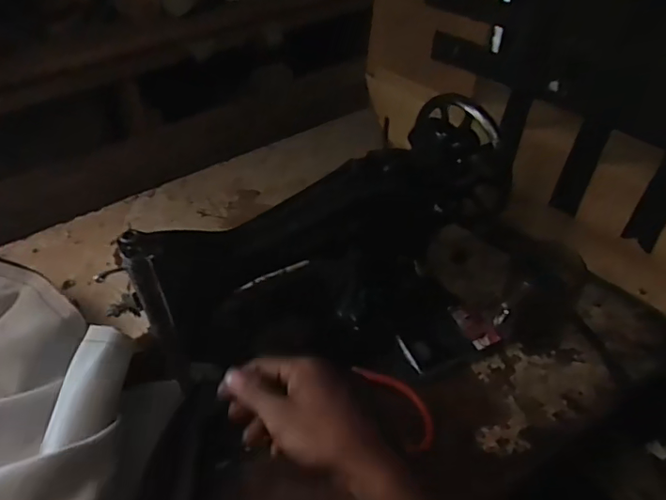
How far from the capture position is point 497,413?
48.9 centimetres

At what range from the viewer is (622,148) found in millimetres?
499

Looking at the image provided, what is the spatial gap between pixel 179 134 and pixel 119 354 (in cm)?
52.0

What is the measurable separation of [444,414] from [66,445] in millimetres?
313

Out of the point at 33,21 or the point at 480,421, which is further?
the point at 33,21

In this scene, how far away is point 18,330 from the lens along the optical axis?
1.664 feet

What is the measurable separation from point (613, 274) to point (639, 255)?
37mm

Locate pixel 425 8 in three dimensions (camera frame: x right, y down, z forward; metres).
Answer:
(0.104, -0.271, 0.597)

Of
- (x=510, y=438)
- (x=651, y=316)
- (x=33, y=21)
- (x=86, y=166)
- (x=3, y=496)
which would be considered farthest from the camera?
(x=86, y=166)

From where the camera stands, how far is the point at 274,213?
44.6cm

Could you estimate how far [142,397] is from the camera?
49.6cm

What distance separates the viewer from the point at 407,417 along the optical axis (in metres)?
0.487

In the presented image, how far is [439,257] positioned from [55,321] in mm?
412

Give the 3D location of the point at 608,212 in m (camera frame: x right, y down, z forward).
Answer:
(0.278, -0.037, 0.532)

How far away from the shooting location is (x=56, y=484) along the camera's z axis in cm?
37.9

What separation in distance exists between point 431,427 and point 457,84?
373 millimetres

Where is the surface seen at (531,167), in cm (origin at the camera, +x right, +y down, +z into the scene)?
(21.0, -8.7, 56.1)

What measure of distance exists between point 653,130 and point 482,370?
0.271 m

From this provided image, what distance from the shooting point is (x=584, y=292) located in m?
0.584

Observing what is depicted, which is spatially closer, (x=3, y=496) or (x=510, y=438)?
(x=3, y=496)

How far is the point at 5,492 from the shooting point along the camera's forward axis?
36.2cm

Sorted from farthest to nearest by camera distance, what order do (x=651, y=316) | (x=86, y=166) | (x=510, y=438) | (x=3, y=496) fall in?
(x=86, y=166) → (x=651, y=316) → (x=510, y=438) → (x=3, y=496)

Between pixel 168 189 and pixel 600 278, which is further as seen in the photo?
pixel 168 189
